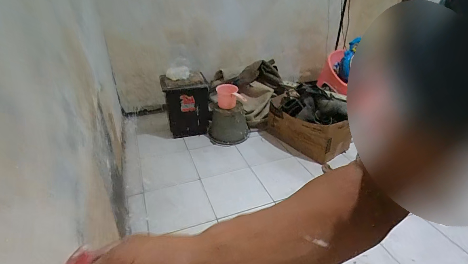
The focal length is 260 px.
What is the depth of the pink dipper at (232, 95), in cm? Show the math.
Edge pixels: (217, 99), (246, 99)
True span ≈ 18.6 cm
Apparent span = 246 - 217 = 29 px
Depth = focal length · true span / apparent span = 260 · 18.6 / 29 = 166.8 cm
